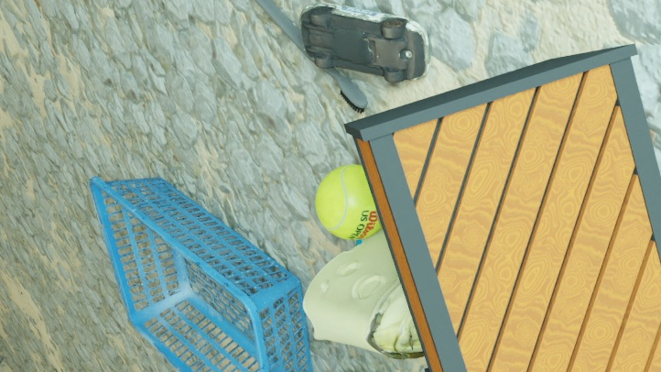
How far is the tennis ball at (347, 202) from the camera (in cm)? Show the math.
Edges: (333, 169), (356, 240)
Real span: about 6.4 cm
Span in pixels = sqrt((356 - 333)^2 + (240 - 169)^2) = 75 px
Focal length: about 840 px
Distance from the camera = focal length * real span / span in pixels = 840 * 6.4 / 75 = 71.7 cm
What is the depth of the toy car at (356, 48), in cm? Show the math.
Edges: (300, 28), (428, 55)
Real span: about 10.1 cm
Span in pixels = sqrt((428 - 300)^2 + (55 - 28)^2) = 131 px
Distance from the camera = focal length * real span / span in pixels = 840 * 10.1 / 131 = 64.8 cm
